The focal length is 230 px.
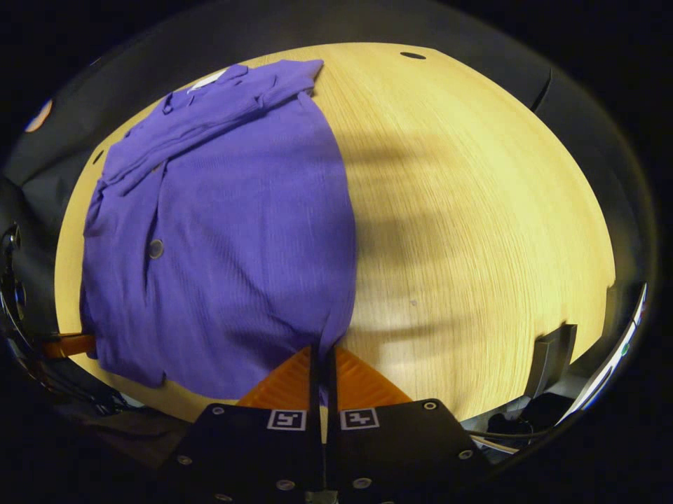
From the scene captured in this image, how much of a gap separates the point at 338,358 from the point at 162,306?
0.516 ft

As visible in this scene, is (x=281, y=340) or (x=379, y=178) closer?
(x=281, y=340)

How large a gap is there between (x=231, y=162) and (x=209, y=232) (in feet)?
0.272

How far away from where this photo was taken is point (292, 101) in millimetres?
201

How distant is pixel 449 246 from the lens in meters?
0.155

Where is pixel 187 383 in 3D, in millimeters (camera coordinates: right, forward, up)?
(-124, 129, -128)

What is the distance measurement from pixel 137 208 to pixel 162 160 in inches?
2.80

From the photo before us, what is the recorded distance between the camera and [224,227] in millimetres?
161

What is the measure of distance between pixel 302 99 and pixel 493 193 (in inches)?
8.90

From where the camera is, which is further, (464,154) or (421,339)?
(464,154)

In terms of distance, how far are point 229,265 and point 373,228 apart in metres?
0.110

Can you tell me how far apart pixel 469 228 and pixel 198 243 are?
21.8 centimetres

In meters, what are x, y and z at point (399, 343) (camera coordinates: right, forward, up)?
(0.045, 0.142, -0.072)

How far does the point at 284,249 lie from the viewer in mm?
151

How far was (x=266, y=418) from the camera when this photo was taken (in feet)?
0.189

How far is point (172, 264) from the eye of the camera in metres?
0.157

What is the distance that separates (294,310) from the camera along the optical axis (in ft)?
0.458

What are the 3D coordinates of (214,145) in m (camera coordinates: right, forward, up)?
(-0.129, 0.192, 0.133)

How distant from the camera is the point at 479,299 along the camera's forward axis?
143 millimetres

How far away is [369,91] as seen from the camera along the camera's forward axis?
0.211 m
